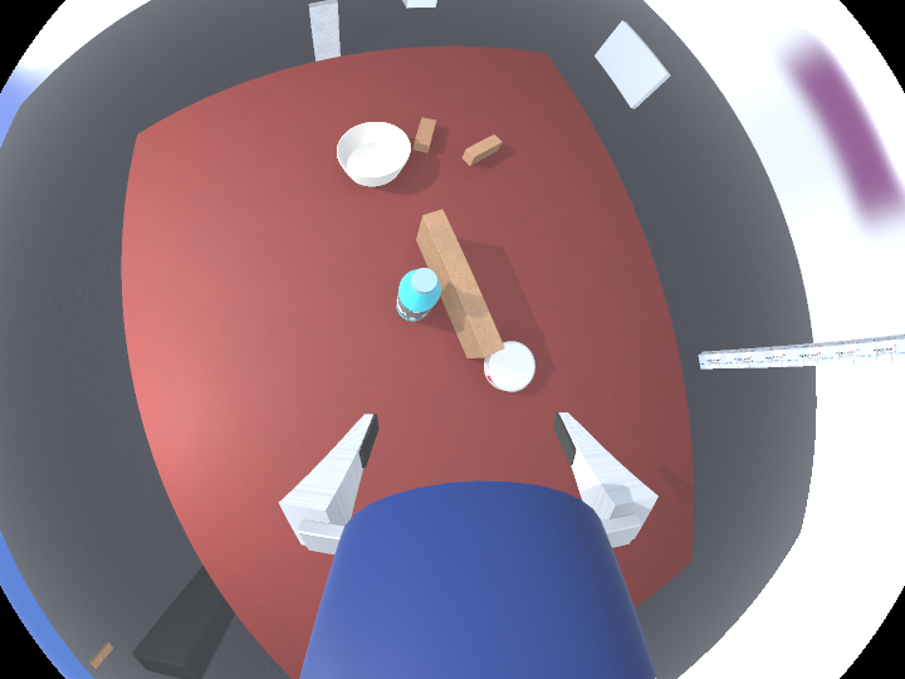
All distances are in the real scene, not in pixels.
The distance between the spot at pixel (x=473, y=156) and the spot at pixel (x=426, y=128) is 4 inches.
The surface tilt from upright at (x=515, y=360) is 90°.
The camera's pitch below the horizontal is 77°.
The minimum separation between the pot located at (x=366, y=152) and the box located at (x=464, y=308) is 5 inches.
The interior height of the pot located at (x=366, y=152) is 2 inches.
